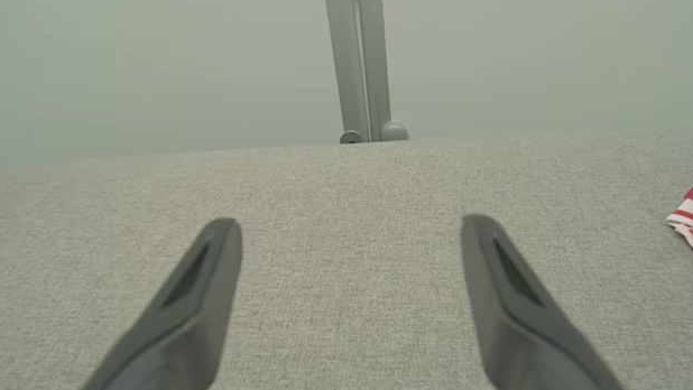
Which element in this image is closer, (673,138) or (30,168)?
(673,138)

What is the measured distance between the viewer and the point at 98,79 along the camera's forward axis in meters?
0.831

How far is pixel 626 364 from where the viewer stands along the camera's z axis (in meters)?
0.251

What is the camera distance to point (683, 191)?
0.367 meters

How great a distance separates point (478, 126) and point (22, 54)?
696 mm

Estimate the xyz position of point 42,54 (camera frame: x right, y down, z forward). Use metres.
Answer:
(-0.461, -0.213, 0.820)

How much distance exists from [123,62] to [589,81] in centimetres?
66.3

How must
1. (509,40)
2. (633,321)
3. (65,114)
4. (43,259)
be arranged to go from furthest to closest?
(65,114) → (509,40) → (43,259) → (633,321)

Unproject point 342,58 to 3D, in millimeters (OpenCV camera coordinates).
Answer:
(-4, -191, 775)

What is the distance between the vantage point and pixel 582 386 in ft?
0.233

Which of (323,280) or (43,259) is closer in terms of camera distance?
(323,280)

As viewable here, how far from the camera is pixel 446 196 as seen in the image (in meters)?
0.386

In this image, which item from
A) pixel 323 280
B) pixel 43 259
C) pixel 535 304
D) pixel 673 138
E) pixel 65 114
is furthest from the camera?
pixel 65 114

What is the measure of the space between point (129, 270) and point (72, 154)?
650 mm

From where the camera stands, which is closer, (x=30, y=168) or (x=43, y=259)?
(x=43, y=259)

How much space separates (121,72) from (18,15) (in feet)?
0.552

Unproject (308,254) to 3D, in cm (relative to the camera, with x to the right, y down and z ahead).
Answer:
(-2.3, 3.7, 34.1)

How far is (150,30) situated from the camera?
0.782 meters

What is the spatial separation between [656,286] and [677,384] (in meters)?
0.064

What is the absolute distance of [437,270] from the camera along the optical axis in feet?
1.041

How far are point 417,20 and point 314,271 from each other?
51.3 cm

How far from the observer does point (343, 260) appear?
0.333 metres

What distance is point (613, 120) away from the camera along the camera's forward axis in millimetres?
778
